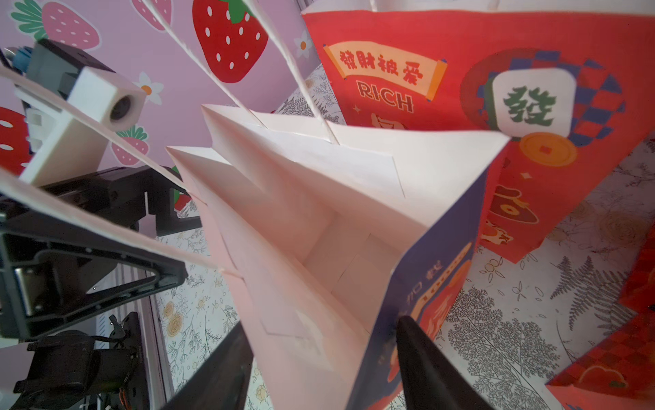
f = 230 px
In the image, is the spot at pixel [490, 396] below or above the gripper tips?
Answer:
The spot at pixel [490, 396] appears below the gripper tips in the image.
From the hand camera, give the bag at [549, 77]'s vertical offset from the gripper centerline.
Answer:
Estimate: 0.088 metres up.
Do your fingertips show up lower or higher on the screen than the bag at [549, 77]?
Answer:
The fingertips are lower in the picture.
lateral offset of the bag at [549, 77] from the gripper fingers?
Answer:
It comes to 0.105 metres right.
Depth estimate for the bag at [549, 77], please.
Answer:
It's 0.107 metres away.
